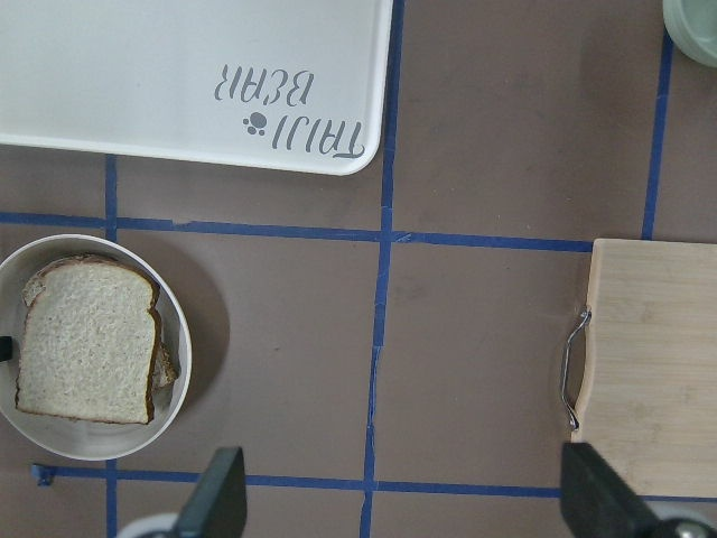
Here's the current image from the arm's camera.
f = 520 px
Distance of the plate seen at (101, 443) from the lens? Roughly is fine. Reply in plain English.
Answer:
Around 47 centimetres.
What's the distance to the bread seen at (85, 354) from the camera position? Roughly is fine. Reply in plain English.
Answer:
Roughly 45 centimetres.
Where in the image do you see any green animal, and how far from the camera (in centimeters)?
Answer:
I can't tell, because I don't see any green animal.
